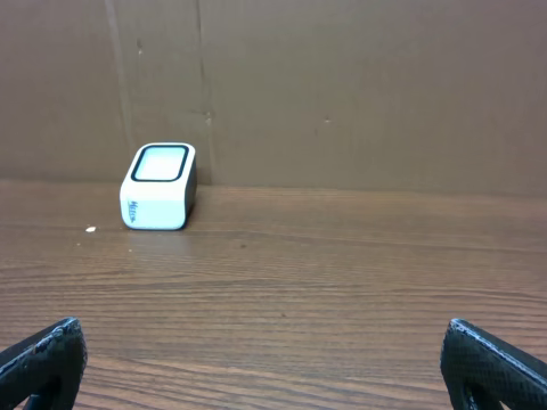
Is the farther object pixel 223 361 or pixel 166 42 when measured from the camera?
pixel 166 42

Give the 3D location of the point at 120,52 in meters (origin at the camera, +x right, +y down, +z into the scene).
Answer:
(-0.243, -0.241, 0.575)

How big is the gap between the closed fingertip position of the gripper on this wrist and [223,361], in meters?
0.240

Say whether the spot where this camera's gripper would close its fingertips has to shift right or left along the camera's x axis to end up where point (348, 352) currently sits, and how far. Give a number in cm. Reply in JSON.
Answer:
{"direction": "right", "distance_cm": 6.7}

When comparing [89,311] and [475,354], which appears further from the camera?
[89,311]

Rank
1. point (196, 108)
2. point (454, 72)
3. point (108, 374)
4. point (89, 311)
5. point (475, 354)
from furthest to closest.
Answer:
point (196, 108) → point (454, 72) → point (89, 311) → point (108, 374) → point (475, 354)

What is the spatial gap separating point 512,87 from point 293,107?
31.5 centimetres

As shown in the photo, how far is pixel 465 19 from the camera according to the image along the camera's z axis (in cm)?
50.8

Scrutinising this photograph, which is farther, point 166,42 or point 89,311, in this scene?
point 166,42

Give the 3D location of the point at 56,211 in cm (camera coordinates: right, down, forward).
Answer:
(-34.0, 1.0, 56.5)

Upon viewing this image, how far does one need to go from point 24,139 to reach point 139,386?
0.576 m

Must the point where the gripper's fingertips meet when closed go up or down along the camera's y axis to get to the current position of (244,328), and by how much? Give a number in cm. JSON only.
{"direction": "down", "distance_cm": 8.1}

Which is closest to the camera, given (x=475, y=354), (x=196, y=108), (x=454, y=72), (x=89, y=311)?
(x=475, y=354)

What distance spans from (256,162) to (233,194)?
0.068m

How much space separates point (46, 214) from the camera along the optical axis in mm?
553

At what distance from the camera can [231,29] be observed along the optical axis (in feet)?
1.783

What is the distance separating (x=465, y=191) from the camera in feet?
2.004

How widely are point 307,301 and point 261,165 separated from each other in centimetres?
30.6

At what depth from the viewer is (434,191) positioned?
0.615 metres

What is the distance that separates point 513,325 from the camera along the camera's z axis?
347 millimetres

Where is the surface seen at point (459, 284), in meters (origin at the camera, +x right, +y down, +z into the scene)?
(0.199, 0.085, 0.400)

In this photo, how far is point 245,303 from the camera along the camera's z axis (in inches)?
14.75

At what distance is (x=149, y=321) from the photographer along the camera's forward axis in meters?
0.352

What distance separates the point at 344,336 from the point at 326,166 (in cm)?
33.8

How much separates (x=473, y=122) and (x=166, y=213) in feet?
1.545

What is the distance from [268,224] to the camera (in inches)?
20.44

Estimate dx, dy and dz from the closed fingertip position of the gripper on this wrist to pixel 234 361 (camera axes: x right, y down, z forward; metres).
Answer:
(-0.030, 0.098, 0.215)
